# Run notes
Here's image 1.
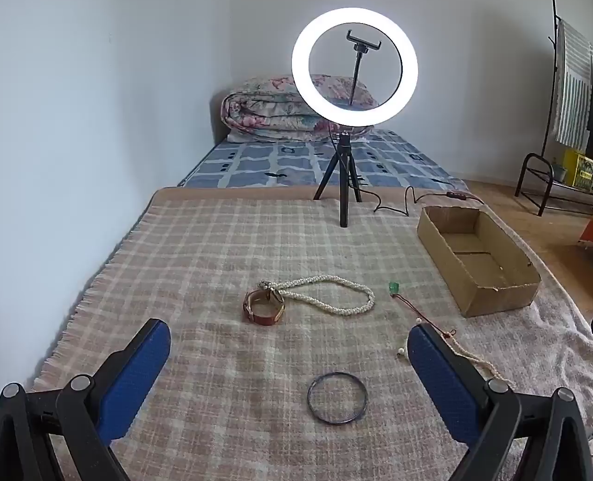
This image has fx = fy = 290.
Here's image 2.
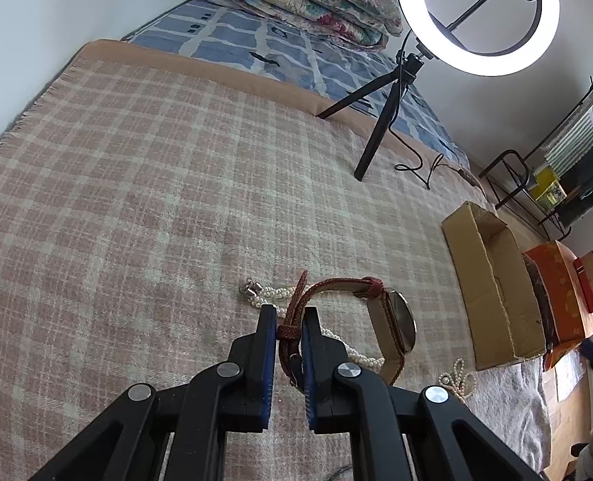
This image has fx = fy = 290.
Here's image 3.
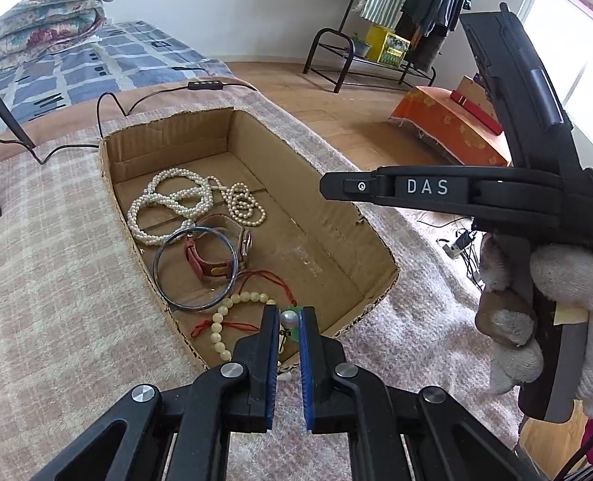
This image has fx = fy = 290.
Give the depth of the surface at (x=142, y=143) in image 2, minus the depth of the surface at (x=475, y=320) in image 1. -115 mm
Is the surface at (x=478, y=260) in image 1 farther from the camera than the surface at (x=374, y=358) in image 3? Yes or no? yes
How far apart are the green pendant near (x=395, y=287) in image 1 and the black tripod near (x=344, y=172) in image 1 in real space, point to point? 285 mm
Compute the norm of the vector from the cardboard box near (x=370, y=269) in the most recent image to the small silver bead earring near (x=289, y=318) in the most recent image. 146 mm
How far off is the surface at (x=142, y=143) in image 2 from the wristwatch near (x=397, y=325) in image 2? 296 mm
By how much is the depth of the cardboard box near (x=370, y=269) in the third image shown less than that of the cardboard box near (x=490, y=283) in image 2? 73 mm
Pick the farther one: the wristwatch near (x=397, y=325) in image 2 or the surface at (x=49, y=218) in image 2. the surface at (x=49, y=218) in image 2
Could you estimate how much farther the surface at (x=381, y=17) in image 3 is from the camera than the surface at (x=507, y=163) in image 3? 350 mm
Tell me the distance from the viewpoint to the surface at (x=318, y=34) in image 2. 878 mm
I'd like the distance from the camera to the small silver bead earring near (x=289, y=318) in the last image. 120 mm
